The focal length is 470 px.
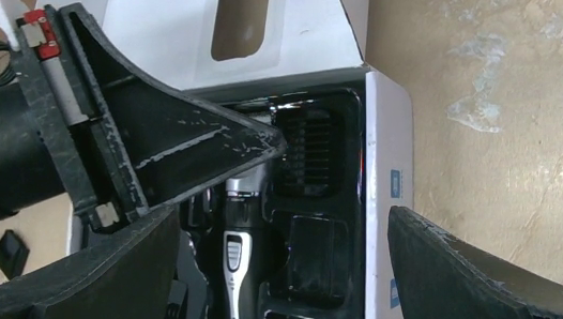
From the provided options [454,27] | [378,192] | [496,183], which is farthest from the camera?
[454,27]

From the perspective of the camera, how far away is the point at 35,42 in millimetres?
186

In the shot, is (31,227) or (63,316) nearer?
(63,316)

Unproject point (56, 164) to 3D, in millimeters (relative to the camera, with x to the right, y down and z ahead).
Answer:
(-92, 2, 190)

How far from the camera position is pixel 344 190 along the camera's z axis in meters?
0.254

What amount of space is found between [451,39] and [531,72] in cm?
5.1

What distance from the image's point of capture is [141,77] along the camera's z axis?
0.211 metres

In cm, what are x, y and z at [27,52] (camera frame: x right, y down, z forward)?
(-10.3, -4.3, 18.6)

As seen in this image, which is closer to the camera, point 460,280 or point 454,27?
point 460,280

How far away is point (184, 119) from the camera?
0.742 feet

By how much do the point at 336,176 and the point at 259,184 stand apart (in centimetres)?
5.6

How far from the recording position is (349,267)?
9.89 inches

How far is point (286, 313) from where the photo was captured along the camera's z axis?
0.277 m

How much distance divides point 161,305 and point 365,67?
16.7cm

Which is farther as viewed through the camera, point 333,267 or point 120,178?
point 333,267

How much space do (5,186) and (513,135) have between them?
0.256m

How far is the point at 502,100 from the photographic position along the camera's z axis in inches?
10.30

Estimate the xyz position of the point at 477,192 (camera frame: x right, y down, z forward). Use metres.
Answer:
(0.113, 0.019, 0.266)

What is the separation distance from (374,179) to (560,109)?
0.109 meters

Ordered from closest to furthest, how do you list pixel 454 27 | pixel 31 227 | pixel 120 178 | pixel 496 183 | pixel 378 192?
pixel 120 178 → pixel 378 192 → pixel 496 183 → pixel 454 27 → pixel 31 227

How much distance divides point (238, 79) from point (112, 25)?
16.7cm

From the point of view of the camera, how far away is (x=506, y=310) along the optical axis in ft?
0.228

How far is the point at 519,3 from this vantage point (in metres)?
0.260
